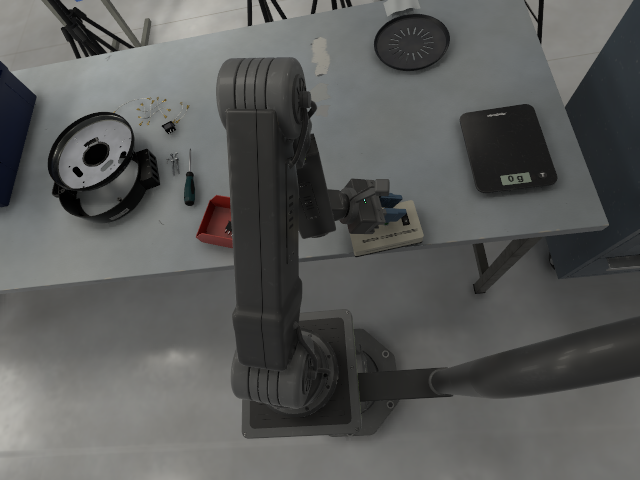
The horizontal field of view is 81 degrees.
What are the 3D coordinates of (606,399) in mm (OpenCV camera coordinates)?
(988, 550, 1290)

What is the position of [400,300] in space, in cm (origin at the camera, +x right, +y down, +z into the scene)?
(32.8, 24.6, 152.4)

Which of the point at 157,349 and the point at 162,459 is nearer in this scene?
the point at 162,459

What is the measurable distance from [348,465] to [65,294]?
58.76 inches

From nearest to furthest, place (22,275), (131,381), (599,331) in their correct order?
1. (599,331)
2. (22,275)
3. (131,381)

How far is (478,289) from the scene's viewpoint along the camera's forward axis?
56.43 inches

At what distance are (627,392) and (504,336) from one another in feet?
1.36

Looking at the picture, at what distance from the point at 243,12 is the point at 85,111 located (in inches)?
61.85

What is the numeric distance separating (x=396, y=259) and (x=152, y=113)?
105.5 centimetres

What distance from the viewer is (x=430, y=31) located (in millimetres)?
1028

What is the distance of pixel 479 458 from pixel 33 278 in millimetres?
1471

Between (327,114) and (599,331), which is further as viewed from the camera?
(327,114)

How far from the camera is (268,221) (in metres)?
0.37

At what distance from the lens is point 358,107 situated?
3.217ft

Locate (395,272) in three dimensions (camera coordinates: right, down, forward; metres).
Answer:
(0.317, 0.136, 1.569)

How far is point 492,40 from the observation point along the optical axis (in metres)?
0.99

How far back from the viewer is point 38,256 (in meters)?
0.97

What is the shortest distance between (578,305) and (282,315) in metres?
1.44

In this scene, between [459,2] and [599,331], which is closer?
[599,331]

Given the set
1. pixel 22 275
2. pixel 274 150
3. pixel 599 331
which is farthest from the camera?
pixel 22 275

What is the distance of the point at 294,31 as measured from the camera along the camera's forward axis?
1.12 meters

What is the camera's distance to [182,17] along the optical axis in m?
2.39

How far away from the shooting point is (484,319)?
144.7 centimetres
